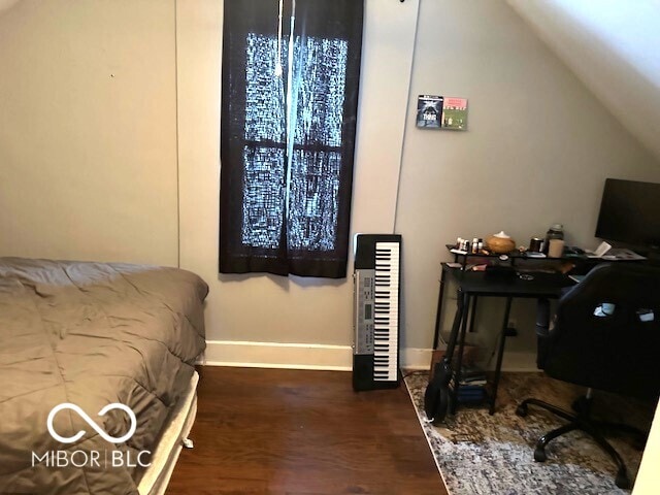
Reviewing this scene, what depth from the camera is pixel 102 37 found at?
2582 millimetres

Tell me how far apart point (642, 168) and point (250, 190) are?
7.68 feet

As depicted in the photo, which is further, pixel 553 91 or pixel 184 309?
pixel 553 91

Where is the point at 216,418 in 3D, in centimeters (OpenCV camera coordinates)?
(-59, 88, 246)

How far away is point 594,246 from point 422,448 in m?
1.66

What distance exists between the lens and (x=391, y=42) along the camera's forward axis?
2598 mm

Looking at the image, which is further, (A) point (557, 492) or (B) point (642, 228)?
(B) point (642, 228)

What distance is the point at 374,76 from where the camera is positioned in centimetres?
264

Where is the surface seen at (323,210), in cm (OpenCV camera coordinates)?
(-4, -21, 277)

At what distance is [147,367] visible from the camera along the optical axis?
1723 millimetres

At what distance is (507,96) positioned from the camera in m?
2.72

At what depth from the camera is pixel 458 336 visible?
2.71 metres

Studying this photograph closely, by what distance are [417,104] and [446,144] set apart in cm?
29

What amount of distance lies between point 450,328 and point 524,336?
51 cm

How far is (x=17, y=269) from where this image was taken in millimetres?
2359

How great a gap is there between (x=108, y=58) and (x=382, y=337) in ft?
7.25

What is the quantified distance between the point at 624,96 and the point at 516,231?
902 mm

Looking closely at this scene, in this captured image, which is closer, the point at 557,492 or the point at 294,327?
the point at 557,492

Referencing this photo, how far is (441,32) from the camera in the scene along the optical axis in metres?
2.62

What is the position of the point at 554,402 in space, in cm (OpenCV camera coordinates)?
(131, 90, 277)

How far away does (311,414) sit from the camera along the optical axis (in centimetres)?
255
